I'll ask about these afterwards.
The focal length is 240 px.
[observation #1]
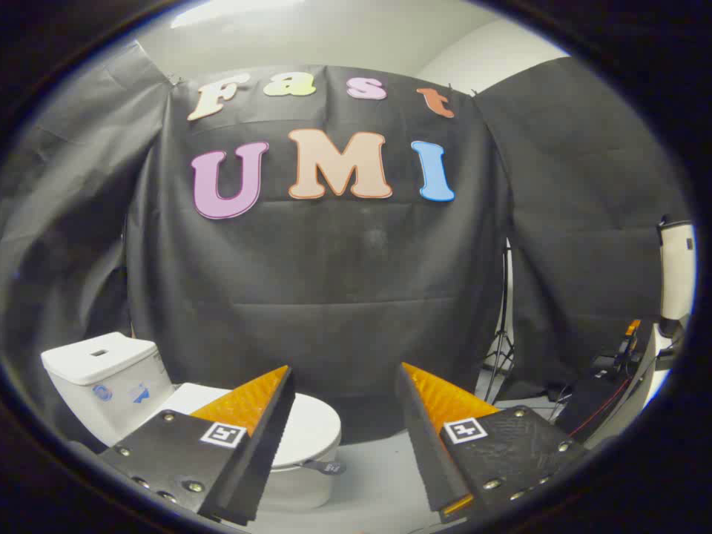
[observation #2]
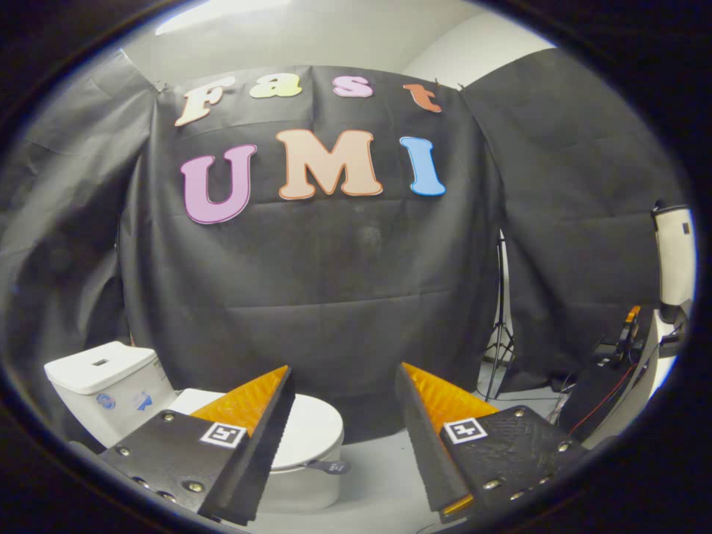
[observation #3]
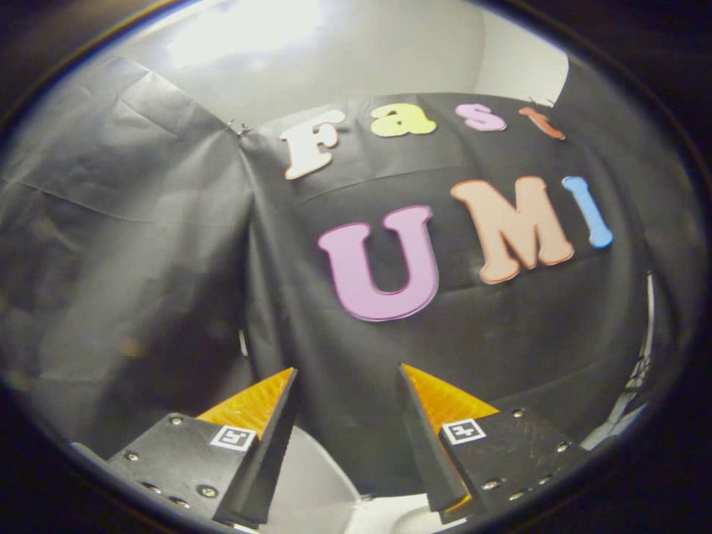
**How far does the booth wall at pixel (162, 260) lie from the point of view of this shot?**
Approx. 38.3 cm

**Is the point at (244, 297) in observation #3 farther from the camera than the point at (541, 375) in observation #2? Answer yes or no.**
No

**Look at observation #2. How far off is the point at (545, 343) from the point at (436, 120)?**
Approx. 126.4 cm

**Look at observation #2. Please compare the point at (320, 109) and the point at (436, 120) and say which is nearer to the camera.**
The point at (320, 109)

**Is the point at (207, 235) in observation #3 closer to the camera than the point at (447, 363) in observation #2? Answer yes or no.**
Yes

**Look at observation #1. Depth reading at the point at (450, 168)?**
Approx. 89.7 cm

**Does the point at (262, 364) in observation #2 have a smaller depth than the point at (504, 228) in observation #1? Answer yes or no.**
Yes

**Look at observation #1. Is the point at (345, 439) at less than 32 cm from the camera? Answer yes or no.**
No

